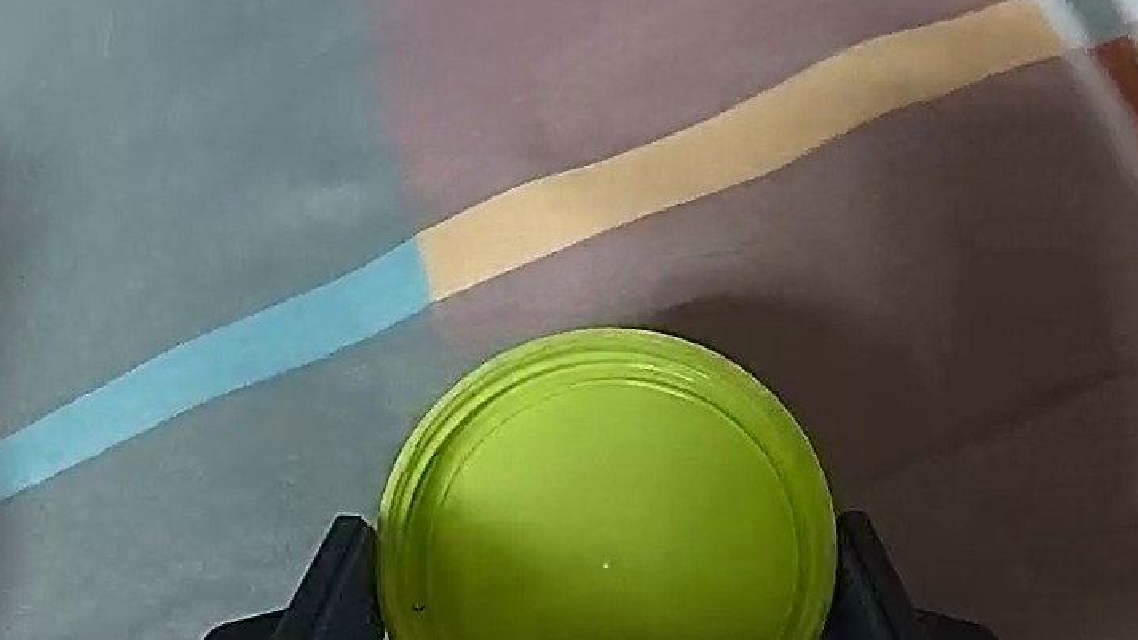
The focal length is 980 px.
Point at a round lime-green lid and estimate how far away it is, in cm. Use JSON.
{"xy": [612, 522], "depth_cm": 11.1}
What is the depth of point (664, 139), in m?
0.185
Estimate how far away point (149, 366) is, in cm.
19.9
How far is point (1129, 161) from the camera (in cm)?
15.7
